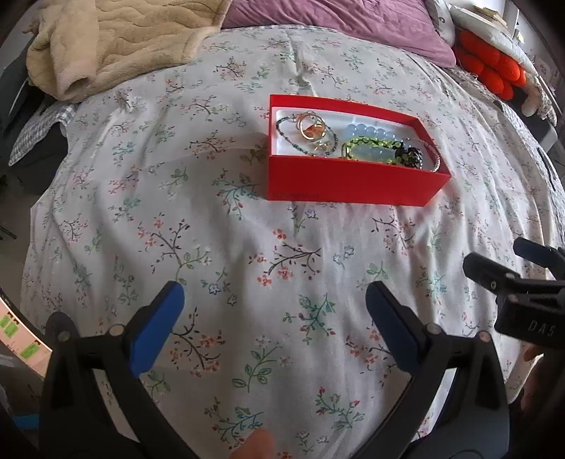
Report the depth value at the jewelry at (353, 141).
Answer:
0.180 m
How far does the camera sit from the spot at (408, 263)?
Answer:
0.175 m
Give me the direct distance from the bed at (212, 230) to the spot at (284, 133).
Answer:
0.106 m
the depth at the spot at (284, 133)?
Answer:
0.181 m
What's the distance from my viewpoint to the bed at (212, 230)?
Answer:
0.185 m
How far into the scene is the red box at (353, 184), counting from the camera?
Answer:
0.176 m
